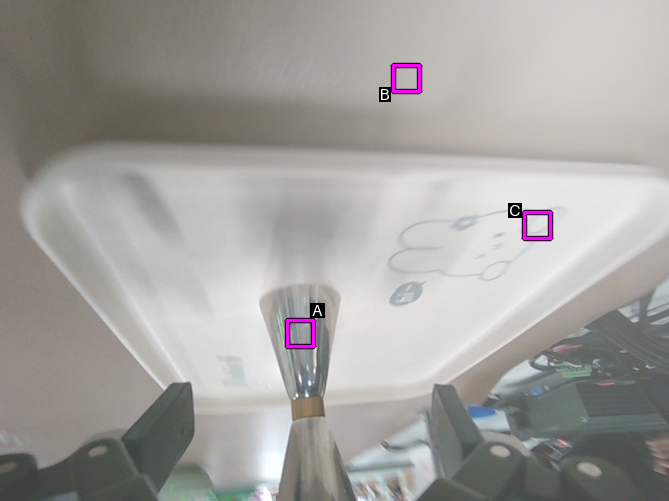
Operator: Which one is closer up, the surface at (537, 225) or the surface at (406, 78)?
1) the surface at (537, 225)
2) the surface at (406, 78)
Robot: 2) the surface at (406, 78)
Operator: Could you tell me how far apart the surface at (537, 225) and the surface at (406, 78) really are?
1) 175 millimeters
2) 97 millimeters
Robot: 2) 97 millimeters
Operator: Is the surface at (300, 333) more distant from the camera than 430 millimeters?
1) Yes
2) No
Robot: 2) No
